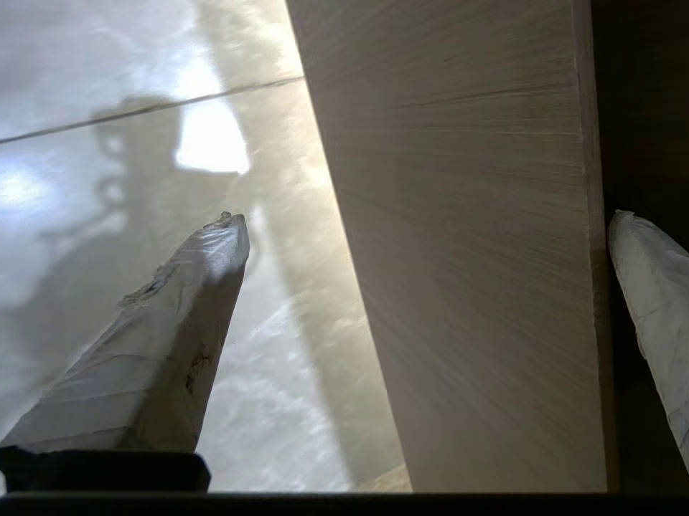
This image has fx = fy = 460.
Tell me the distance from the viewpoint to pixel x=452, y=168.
About 15.5 cm.
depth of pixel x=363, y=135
Roughly 21.7 cm from the viewpoint.
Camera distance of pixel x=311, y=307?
It's about 58.2 cm away.
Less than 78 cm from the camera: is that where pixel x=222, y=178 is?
Yes
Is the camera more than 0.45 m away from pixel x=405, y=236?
No
